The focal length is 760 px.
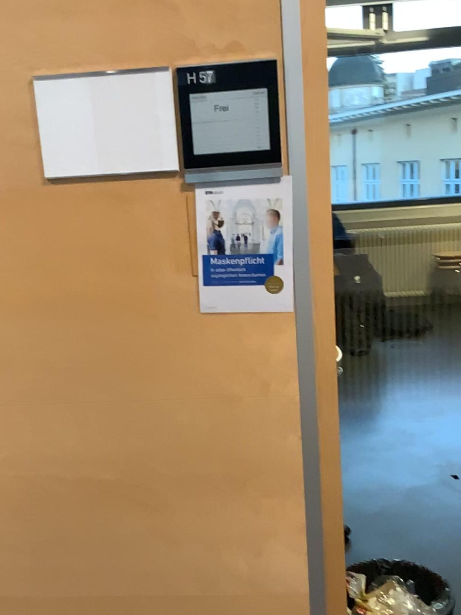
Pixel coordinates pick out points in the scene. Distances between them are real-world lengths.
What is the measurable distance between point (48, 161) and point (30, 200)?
3.8 inches

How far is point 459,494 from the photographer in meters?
3.52

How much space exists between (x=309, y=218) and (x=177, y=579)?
0.93m

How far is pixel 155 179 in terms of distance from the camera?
5.43 ft

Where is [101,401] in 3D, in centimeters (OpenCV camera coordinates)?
(-30, 22, 177)

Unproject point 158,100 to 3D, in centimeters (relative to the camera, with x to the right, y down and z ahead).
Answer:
(-15, -44, 162)

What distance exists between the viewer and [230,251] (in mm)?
1668

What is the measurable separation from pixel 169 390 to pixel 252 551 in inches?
17.4

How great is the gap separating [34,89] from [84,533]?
1.04 m

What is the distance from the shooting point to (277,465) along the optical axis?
1.76 metres

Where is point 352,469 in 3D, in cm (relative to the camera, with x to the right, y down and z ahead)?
(63, 83, 390)

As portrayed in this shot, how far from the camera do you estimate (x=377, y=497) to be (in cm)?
355

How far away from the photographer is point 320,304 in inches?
66.6

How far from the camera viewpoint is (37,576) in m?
1.88

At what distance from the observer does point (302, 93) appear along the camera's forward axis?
5.25 ft

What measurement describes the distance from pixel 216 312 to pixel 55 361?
397 millimetres

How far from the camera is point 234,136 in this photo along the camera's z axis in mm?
1614
